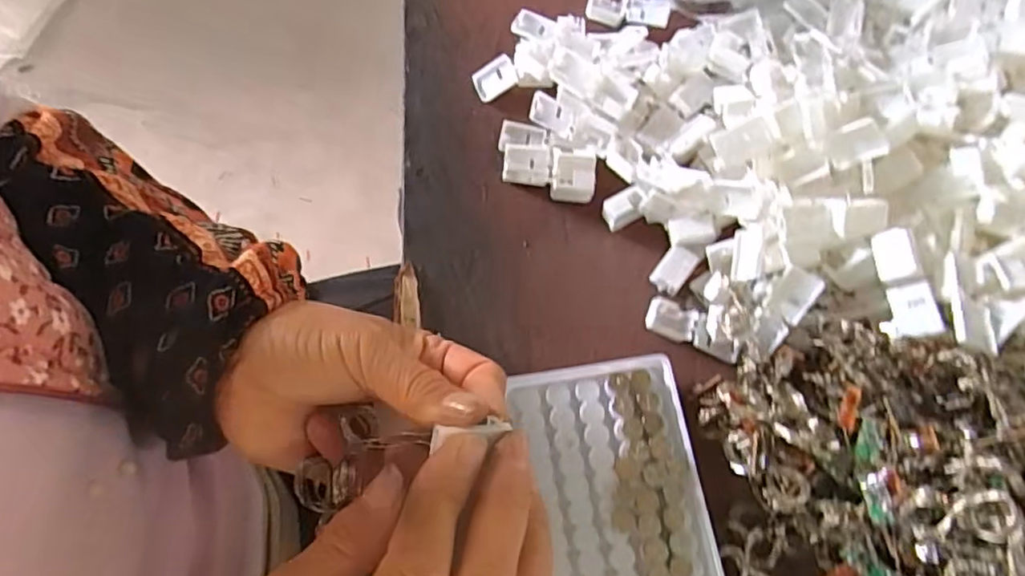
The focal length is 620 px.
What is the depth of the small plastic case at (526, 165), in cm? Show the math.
Edge pixels: (503, 165), (552, 165)
True span ~ 3.0 cm
Span in the image = 552 - 503 = 49 px
Depth = focal length * true span / span in the image = 620 * 3.0 / 49 = 38.0 cm
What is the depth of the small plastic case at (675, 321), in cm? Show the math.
Edge pixels: (647, 310), (694, 330)
True span ~ 3.0 cm
Span in the image = sqrt((694 - 647)**2 + (330 - 310)**2) = 51 px
Depth = focal length * true span / span in the image = 620 * 3.0 / 51 = 36.5 cm
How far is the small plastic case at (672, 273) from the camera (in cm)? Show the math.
Edge pixels: (690, 248), (658, 291)
True span ~ 3.2 cm
Span in the image = sqrt((690 - 658)**2 + (291 - 248)**2) = 54 px
Depth = focal length * true span / span in the image = 620 * 3.2 / 54 = 36.7 cm
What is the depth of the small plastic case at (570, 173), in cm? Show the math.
Edge pixels: (573, 149), (573, 203)
True span ~ 3.3 cm
Span in the image = 203 - 149 = 54 px
Depth = focal length * true span / span in the image = 620 * 3.3 / 54 = 37.9 cm
